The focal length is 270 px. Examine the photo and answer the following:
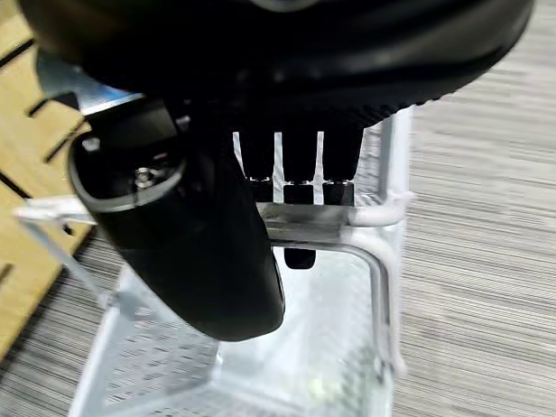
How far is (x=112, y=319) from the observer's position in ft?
0.720

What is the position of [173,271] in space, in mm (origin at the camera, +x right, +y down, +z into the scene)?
(-25, 15, 65)

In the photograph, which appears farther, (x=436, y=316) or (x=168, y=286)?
(x=436, y=316)

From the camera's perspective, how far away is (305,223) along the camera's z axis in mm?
104

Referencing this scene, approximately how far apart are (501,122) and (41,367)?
153.9 centimetres

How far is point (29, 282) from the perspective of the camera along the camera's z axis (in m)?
0.586

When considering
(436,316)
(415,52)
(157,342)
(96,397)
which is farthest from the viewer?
(436,316)

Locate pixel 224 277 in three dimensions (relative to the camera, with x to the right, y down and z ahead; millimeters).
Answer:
(-14, 18, 71)

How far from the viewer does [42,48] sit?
0.052m

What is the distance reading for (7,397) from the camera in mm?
588

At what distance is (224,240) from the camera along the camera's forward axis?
65 mm

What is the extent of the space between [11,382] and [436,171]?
125.1 cm

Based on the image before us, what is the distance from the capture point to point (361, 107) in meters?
0.064

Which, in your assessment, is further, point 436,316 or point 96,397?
point 436,316

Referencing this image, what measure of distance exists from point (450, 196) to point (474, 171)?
133mm

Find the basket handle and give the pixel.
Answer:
(327, 217)

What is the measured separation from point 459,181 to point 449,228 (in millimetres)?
183

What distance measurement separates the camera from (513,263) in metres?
0.639
